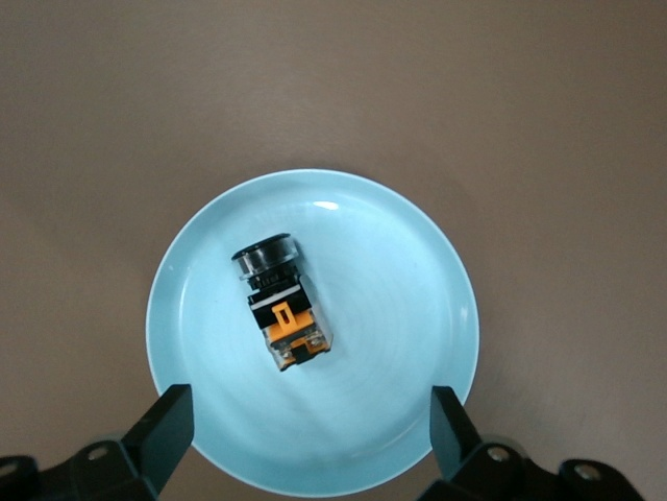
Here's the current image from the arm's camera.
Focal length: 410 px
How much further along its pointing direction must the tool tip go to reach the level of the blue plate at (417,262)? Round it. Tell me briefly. Something like 7 cm.
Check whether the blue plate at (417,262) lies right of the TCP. yes
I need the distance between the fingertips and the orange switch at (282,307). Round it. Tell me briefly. 6 cm from the fingertips.
